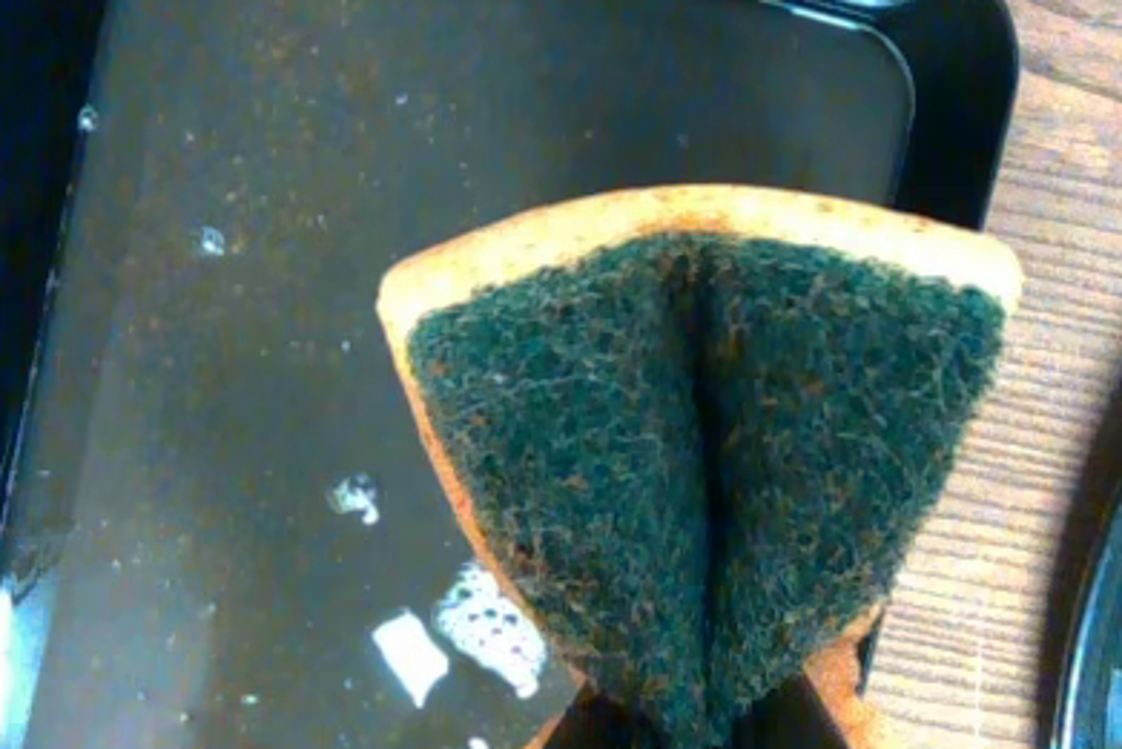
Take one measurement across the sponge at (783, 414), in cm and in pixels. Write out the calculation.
True span ≈ 4.9 cm
Opposite edges: (511, 589), (1016, 265)
Apparent span = √((1016 - 511)² + (589 - 265)²) = 600 px
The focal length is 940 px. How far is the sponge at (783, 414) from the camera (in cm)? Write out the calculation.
Distance = focal length × true span / apparent span = 940 × 4.9 / 600 = 7.7 cm
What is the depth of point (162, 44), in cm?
19.2
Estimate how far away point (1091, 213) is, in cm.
21.8
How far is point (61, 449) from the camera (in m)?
0.197
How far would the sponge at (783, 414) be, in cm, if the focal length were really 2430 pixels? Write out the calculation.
Distance = focal length × true span / apparent span = 2430 × 4.9 / 600 = 19.8 cm
